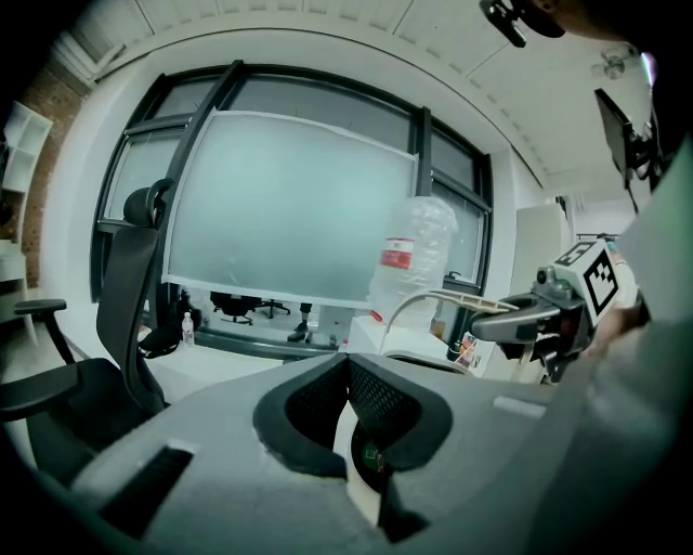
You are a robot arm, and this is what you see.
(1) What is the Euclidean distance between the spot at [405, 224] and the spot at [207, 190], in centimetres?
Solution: 119.7
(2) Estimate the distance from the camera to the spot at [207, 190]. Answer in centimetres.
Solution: 79.6
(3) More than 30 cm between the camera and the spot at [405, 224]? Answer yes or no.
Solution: Yes
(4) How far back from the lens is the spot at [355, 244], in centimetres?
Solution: 107.5
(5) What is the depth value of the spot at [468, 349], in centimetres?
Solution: 111.8
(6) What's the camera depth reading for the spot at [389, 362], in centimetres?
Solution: 8.6
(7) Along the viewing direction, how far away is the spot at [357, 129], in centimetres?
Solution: 102.0
